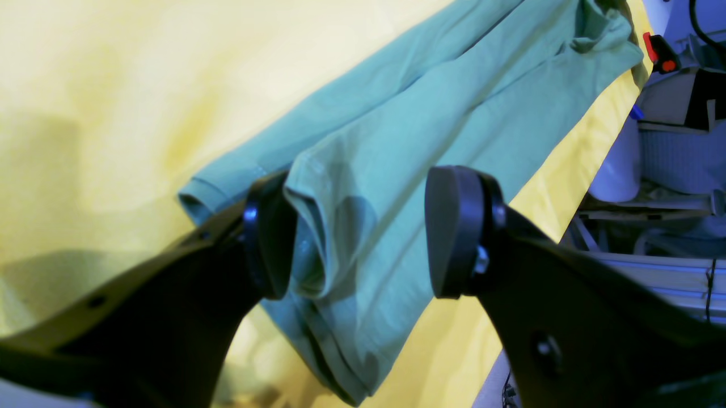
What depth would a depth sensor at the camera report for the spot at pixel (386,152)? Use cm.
16.0 cm or so.
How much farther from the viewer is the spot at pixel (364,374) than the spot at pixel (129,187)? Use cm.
by 3.9 cm
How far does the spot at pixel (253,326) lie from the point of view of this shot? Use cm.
Close to 14.7 cm.
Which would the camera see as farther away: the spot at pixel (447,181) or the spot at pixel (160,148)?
It would be the spot at pixel (160,148).
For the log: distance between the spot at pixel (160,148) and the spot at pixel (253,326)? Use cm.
Roughly 9.0 cm.
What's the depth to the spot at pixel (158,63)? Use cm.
The spot at pixel (158,63) sits about 13.0 cm away.
